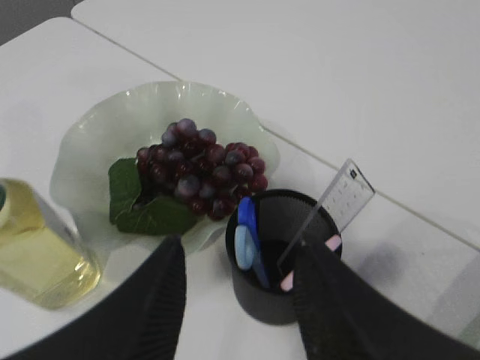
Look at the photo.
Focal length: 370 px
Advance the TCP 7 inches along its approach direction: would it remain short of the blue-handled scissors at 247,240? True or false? False
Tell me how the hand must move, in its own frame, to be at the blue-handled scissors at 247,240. 0.3 inches to the right, 2.8 inches down and 3.9 inches forward
